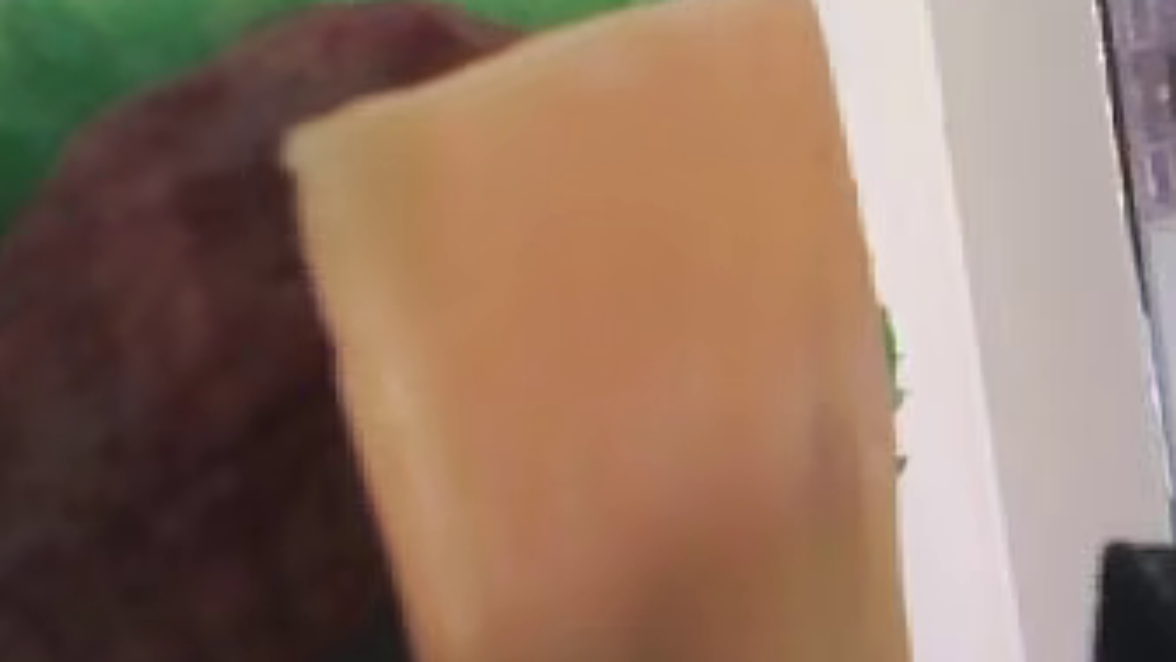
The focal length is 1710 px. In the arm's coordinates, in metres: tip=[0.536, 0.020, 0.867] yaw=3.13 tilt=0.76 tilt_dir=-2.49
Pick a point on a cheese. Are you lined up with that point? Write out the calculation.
Cheese: at (586, 246)
Going straight down, the gripper lands at: (364, 515)
Gap right in the image ≈ -0.022 m, ignoring height (the point only appears right of the landing spot because of the viewpoint)
Gap up in the image ≈ 0.025 m
Image right, in the arm's axes = (cos(yaw), sin(yaw)) = (cos(3.13), sin(3.13)) = (-1.000, 0.012)
Image up, in the arm's axes = (-sin(yaw), cos(yaw)) = (-0.012, -1.000)
Move = gap right * image right + gap up * image up = -0.022 * (-1.000, 0.012) + 0.025 * (-0.012, -1.000) = (0.022, -0.025) m
Goal = tip + move = (0.536, 0.020) + (0.022, -0.025) = (0.558, -0.005) m
Distance to move = sqrt(0.022^2 + (-0.025)^2) = 0.033 m
Lined up (within 0.02 m)? 0.033 >= 0.02, so no
